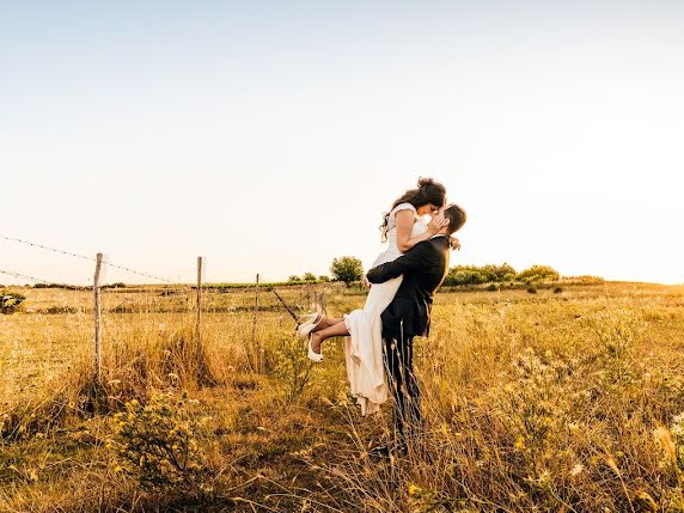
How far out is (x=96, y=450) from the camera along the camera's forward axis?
5.23 m

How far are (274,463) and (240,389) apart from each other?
117 inches

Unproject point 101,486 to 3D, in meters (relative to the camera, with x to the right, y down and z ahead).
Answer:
(-1.73, 1.66, 4.15)

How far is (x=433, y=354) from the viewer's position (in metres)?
7.53

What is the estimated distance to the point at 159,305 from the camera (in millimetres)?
9058

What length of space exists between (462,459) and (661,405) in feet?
8.50

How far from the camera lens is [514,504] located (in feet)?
9.82

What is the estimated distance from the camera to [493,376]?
6.51 metres

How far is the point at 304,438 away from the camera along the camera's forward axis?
5.36 m

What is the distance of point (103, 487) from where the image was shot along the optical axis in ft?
13.5

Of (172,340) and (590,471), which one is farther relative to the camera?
(172,340)

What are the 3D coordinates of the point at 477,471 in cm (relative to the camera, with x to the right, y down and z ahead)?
(83, 131, 340)

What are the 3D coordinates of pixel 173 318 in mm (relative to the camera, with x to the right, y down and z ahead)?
(-2484, 930, 8442)

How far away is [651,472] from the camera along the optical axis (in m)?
3.34

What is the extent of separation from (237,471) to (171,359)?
11.7ft

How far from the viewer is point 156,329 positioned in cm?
810

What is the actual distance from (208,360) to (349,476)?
4667 millimetres

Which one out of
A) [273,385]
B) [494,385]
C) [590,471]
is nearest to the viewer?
[590,471]

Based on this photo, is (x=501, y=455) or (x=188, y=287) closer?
(x=501, y=455)

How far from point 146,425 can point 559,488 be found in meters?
2.71

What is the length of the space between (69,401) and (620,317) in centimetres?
631

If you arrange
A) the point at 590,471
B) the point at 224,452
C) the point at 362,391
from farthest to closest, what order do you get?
the point at 224,452, the point at 362,391, the point at 590,471
